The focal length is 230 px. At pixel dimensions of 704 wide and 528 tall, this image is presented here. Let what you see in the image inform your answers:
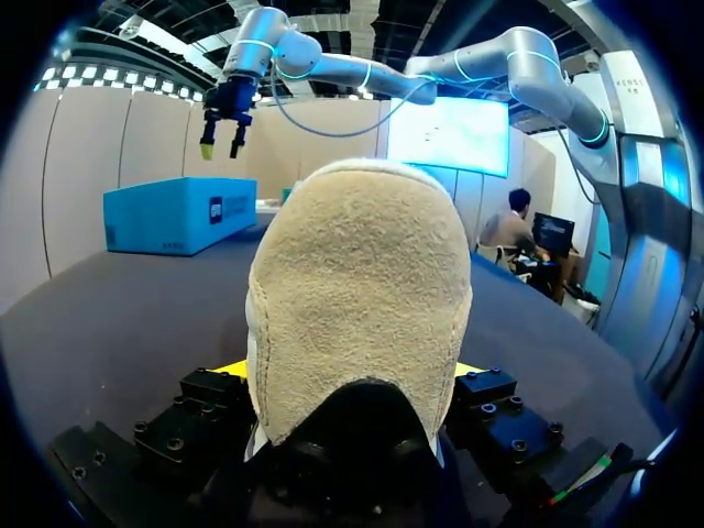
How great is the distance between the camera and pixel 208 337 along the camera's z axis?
0.534 feet

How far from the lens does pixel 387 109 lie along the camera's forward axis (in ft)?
6.177

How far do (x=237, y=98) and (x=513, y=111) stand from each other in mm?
3333

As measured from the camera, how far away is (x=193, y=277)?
267mm

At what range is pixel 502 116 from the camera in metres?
1.226

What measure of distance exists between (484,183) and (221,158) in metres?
2.697

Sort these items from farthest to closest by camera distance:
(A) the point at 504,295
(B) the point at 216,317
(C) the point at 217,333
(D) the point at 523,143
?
(D) the point at 523,143 → (A) the point at 504,295 → (B) the point at 216,317 → (C) the point at 217,333

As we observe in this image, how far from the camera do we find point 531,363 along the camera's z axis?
6.06 inches

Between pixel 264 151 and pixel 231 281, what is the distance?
259.0 centimetres

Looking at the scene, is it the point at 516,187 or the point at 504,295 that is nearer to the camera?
the point at 504,295

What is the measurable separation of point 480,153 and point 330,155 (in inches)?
57.11

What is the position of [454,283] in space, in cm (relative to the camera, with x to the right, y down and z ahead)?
(2.9, 0.4, 6.0)

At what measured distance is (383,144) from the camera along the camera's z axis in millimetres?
2005

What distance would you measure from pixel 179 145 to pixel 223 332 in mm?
2624

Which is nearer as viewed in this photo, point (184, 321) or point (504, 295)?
point (184, 321)

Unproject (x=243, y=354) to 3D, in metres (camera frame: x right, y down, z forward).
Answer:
(-0.079, 0.064, 0.153)

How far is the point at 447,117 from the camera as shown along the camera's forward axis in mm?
1479

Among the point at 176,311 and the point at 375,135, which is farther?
the point at 375,135

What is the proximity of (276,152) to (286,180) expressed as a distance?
0.371m

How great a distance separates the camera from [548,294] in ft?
5.561

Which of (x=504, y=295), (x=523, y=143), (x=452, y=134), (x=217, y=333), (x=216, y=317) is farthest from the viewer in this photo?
(x=523, y=143)

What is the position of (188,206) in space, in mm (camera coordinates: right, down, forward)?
(-275, -108, 318)

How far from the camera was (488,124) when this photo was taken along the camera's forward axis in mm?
1315
